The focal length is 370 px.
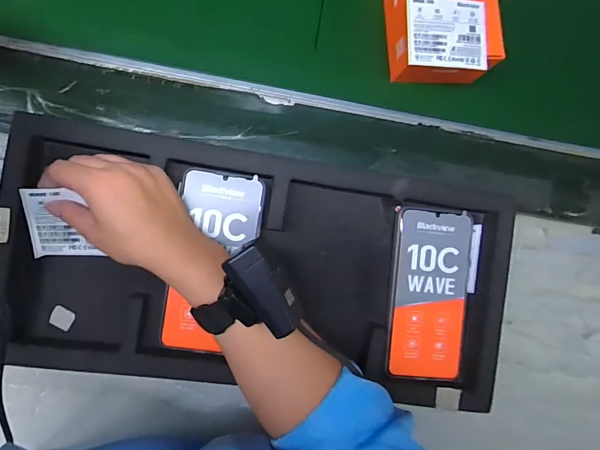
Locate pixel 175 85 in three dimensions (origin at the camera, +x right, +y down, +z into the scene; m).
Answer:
(-0.129, -0.144, 0.377)

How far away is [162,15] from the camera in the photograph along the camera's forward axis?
49.0 cm

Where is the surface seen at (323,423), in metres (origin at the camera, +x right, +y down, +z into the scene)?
(0.018, 0.154, 0.293)

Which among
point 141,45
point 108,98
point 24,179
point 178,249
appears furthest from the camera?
point 141,45

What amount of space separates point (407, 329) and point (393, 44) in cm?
31.0

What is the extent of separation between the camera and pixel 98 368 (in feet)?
1.060

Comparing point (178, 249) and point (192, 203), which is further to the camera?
point (192, 203)

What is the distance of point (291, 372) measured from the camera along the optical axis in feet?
0.950

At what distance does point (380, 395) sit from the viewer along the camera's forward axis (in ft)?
1.026

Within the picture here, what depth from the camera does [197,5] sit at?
0.493 metres

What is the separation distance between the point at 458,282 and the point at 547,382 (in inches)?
7.16

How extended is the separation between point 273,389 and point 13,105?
0.355 meters

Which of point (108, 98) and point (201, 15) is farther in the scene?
point (201, 15)

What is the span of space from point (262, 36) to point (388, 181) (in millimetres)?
290

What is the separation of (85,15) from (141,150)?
26.5cm

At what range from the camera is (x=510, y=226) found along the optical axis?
40.0 cm

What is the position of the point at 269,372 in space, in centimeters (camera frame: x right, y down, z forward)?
(-2.4, 11.5, 29.2)

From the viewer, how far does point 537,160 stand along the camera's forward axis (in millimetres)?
435

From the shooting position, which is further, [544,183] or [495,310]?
[544,183]

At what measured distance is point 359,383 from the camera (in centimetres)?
30.6

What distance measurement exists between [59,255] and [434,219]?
1.196 feet

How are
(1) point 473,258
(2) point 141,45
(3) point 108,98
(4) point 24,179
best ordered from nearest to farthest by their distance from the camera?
(4) point 24,179 < (3) point 108,98 < (1) point 473,258 < (2) point 141,45

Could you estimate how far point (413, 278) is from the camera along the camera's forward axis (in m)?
0.388
